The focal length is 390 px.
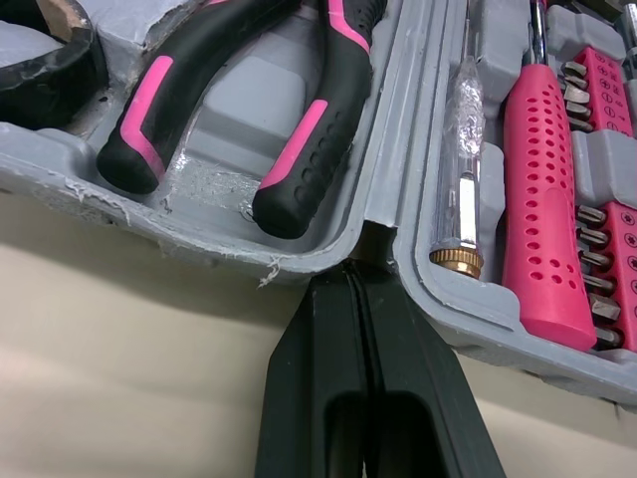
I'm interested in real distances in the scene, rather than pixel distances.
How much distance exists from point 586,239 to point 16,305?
14.7 cm

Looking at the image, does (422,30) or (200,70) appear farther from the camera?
(422,30)

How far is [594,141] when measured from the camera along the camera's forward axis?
130 mm

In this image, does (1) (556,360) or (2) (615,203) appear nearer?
(1) (556,360)

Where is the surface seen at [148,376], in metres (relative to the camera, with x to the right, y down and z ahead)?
(-0.033, 0.027, 0.079)

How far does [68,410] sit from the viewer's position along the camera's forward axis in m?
0.07

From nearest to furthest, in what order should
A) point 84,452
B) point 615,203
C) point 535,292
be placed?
point 84,452 → point 535,292 → point 615,203

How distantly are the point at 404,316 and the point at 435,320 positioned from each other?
0.01 m

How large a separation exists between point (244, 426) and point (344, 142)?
0.07 metres

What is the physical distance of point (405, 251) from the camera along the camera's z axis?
84 millimetres

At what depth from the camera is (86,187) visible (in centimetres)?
7.2

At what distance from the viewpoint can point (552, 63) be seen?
0.506ft

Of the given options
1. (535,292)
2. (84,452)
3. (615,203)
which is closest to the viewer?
(84,452)

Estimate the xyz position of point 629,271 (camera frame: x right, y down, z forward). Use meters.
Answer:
(0.089, 0.008, 0.108)

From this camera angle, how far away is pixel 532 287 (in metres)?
0.10

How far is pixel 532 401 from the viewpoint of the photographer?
3.94 inches

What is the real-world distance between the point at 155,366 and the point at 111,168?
0.134ft

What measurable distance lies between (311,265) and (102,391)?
0.05m

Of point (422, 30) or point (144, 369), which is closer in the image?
point (144, 369)

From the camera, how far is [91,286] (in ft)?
0.27

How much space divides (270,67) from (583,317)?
10.3 centimetres

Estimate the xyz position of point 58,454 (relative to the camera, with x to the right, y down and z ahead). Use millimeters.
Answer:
(-46, 38, 71)

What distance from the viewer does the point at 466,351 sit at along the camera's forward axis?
92 mm
